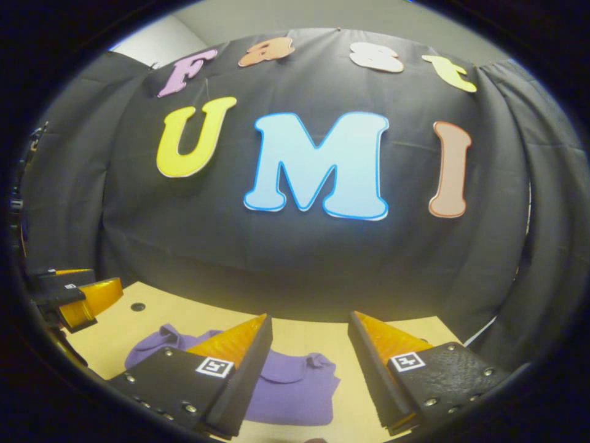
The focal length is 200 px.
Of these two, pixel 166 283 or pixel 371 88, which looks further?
pixel 166 283

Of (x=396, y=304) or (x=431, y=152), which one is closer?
(x=431, y=152)

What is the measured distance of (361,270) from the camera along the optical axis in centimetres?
46.7

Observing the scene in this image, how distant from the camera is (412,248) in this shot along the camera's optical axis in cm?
44.0

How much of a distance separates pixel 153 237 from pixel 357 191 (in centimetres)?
68.5

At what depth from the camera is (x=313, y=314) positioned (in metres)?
0.503

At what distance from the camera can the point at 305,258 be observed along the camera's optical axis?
487 mm

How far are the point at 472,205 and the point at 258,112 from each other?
2.282ft

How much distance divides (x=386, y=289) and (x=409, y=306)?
0.116 metres

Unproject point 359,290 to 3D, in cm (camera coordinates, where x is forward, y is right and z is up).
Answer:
(47.5, 17.1, -20.7)

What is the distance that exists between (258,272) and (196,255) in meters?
0.209

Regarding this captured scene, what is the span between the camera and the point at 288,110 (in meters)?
0.472

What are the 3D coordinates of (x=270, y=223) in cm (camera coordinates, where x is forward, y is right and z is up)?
(49.6, -6.2, -0.6)

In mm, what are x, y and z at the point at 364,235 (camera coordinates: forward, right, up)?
(452, 168, -37)

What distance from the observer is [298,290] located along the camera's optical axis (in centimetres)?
50.1

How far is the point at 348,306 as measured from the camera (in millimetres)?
486

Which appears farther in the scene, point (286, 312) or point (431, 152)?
point (286, 312)

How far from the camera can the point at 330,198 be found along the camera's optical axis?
1.476 feet

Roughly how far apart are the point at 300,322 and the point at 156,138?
2.894 ft

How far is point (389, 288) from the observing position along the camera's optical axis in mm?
464

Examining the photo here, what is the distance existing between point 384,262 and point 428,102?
22.08 inches
